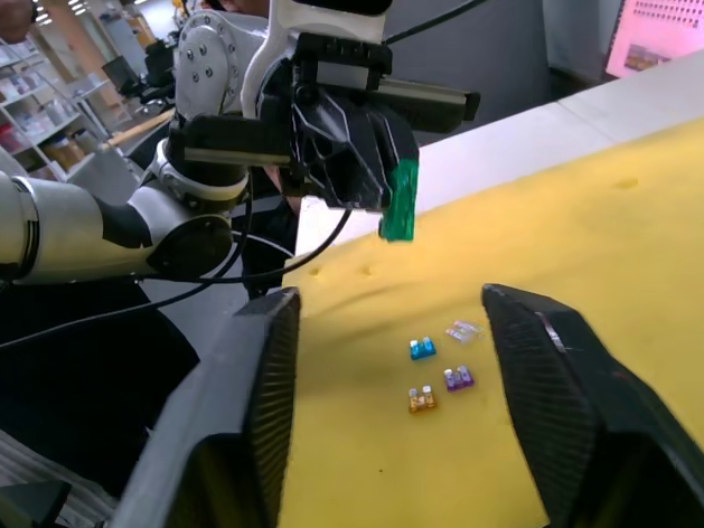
How far apart are pixel [441, 92] and pixel [15, 192] in real space, point to point? Answer in cm. Roughly is fine. -> 25
Please tell me the depth of pixel [241, 312] as seen from the camera. Answer in cm. Roughly is fine. -> 8
When you look at this picture and think about how far things are from the camera, which would you say is nearer, pixel [367, 82] or pixel [15, 192]? -> pixel [367, 82]
Out of pixel [484, 297] and pixel [418, 417], which is closer in? -> pixel [484, 297]
i need the depth for pixel [375, 85]
Answer in cm. Roughly is fine. -> 17
How far into the scene is pixel [441, 92], counting from the camera? Answer in cm. Roughly is fine. -> 18
Estimate, in the real 3D scene, the distance from pixel [484, 297] to pixel [241, 312]. Answer in cm. Roughly is fine. -> 6
